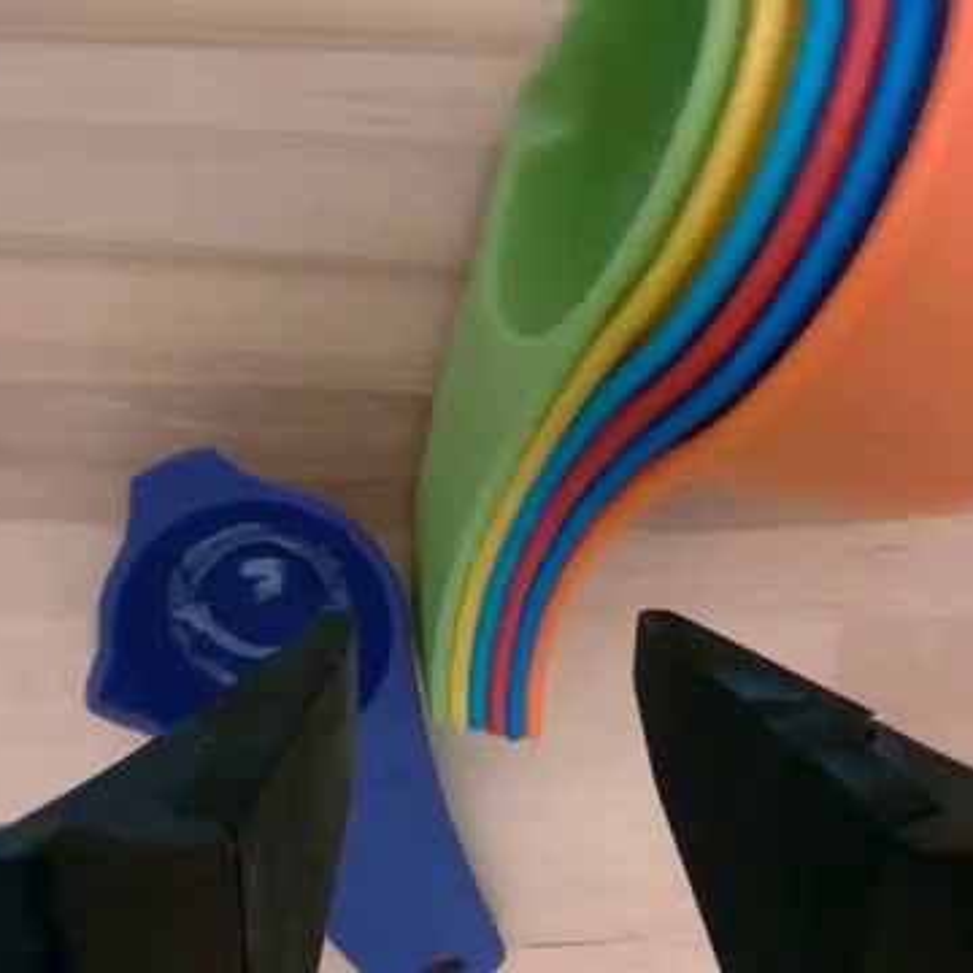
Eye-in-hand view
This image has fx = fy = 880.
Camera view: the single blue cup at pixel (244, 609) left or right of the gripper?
left

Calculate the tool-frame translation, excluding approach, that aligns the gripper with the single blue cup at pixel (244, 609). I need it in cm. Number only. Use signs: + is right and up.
-4.4, -2.2

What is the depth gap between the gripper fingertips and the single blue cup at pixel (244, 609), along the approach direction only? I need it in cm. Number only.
5.0

